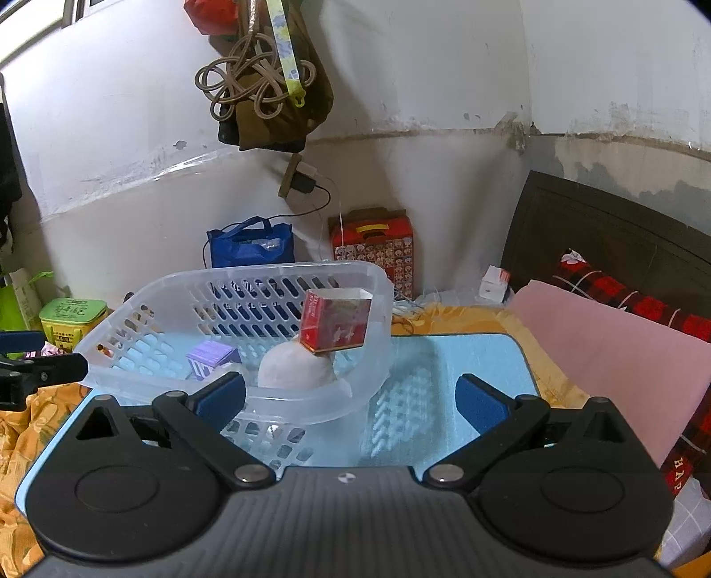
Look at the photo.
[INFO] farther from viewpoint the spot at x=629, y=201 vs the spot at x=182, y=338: the spot at x=629, y=201
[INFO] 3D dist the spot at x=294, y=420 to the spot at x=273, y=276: 20.1 centimetres
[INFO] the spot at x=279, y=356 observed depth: 26.8 centimetres
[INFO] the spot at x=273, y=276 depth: 34.3 centimetres
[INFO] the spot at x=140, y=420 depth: 7.3 centimetres
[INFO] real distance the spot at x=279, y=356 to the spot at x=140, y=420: 19.5 centimetres
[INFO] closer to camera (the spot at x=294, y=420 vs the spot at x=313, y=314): the spot at x=294, y=420
